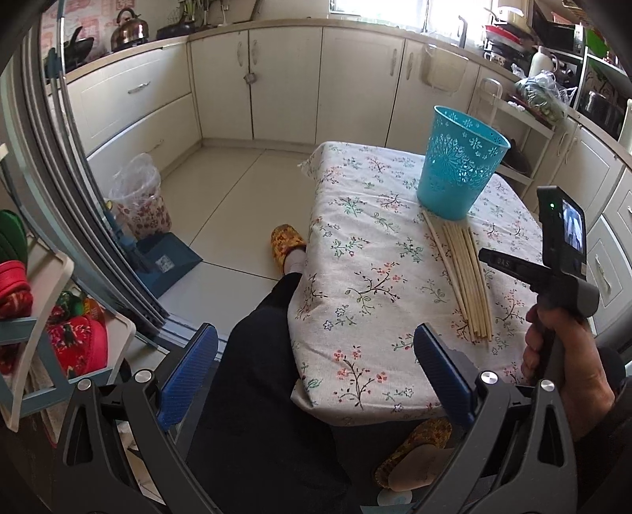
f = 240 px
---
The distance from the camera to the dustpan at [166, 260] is thirty inches.
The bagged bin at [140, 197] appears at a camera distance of twenty-six inches.
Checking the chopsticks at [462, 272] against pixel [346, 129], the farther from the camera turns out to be pixel [346, 129].
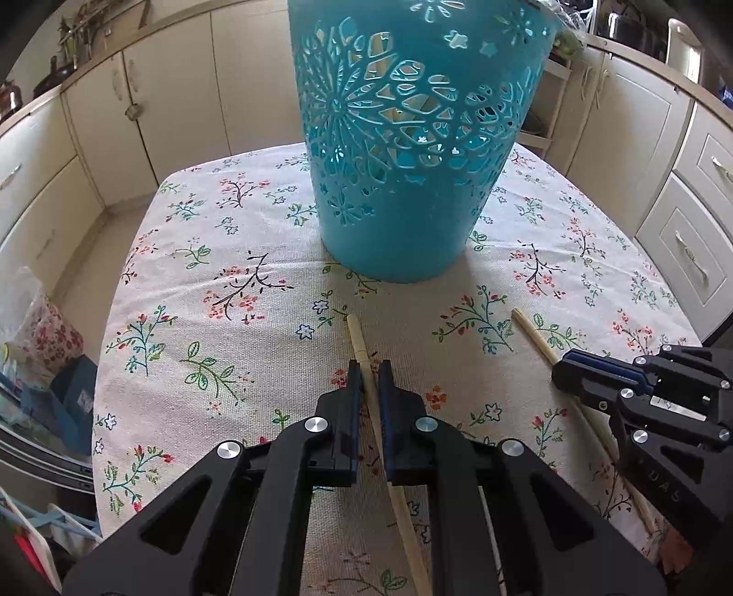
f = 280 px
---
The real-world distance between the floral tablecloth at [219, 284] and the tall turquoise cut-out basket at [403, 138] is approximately five inches.
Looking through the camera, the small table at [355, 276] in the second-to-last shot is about eleven inches away.
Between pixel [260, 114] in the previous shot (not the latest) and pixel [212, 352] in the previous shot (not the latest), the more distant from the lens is pixel [260, 114] in the previous shot (not the latest).
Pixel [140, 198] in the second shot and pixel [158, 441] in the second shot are fifty-one inches apart.
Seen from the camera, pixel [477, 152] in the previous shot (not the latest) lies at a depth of ten inches.
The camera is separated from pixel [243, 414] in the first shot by seven inches.
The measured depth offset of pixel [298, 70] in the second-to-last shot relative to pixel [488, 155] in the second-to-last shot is twenty-six inches.
